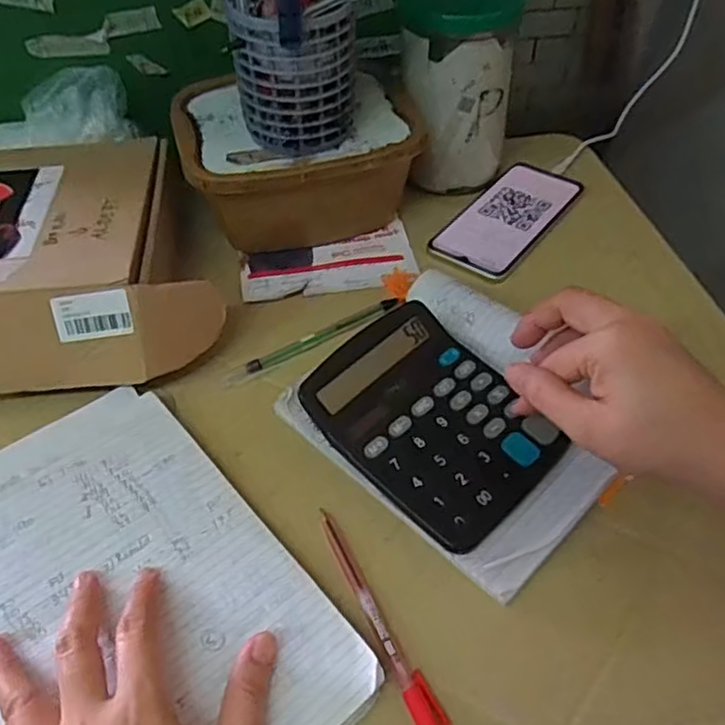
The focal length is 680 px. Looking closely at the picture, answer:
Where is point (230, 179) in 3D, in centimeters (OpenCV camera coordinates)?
(-9.8, -13.7, 50.4)

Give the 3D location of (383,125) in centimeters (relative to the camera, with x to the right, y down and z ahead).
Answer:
(1.7, -19.3, 54.9)

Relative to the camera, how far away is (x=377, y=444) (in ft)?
1.362

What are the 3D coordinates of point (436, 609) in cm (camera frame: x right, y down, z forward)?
(4.1, 13.6, 37.2)

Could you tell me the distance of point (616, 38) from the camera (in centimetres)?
150.1

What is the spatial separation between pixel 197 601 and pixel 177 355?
173 millimetres

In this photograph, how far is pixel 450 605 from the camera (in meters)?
0.374

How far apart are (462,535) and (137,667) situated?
183 mm

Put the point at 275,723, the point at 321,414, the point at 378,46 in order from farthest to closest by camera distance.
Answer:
the point at 378,46 → the point at 321,414 → the point at 275,723

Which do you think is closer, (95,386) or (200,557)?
(200,557)

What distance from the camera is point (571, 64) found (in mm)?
1614

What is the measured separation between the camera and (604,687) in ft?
1.128

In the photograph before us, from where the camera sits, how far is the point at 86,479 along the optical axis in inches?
16.39

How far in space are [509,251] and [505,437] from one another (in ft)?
0.639

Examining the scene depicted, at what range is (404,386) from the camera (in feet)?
1.444

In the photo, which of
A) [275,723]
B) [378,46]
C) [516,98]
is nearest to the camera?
[275,723]

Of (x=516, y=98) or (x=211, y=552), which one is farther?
(x=516, y=98)

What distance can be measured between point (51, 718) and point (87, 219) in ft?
1.095

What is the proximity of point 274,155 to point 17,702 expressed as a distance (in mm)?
393

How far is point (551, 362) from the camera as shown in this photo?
1.213ft

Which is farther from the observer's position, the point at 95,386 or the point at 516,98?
the point at 516,98

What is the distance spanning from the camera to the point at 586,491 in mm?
403

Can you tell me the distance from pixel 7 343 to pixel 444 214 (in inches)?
14.53
